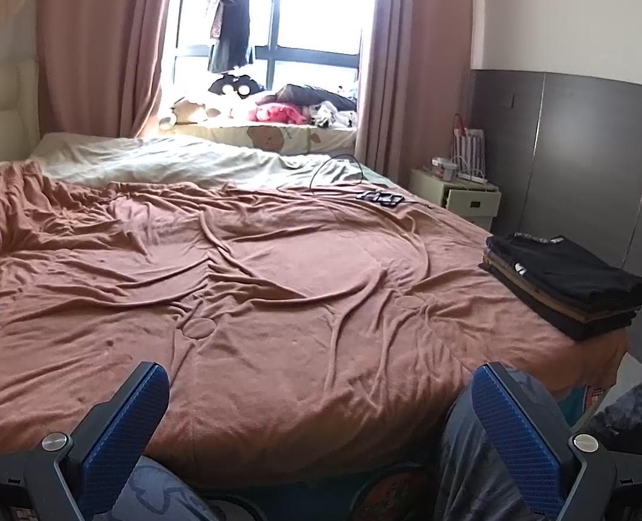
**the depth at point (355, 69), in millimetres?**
2652

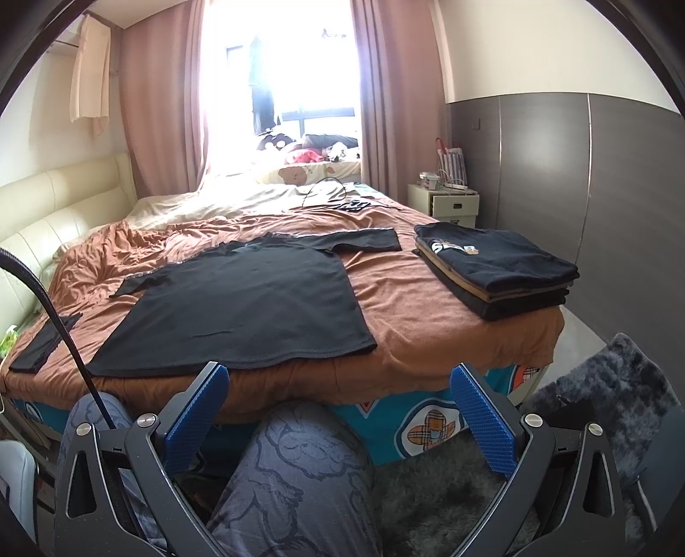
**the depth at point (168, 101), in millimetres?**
1310

